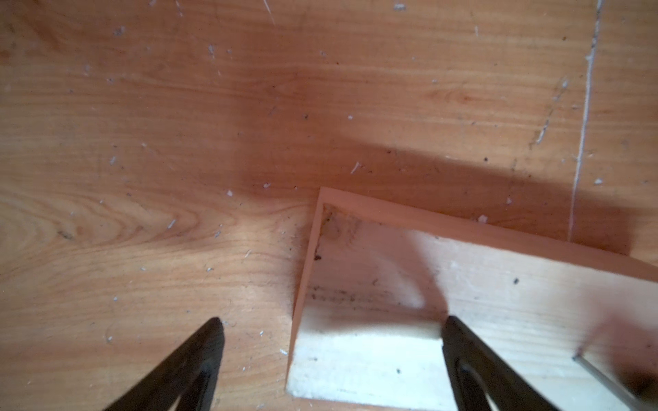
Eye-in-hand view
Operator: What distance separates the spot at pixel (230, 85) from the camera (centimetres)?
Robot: 9.2 centimetres
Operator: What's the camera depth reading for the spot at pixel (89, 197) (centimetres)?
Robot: 9.9 centimetres
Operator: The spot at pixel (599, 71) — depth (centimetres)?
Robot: 10.1 centimetres
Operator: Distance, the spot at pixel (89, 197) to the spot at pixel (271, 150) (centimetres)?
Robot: 8.1 centimetres
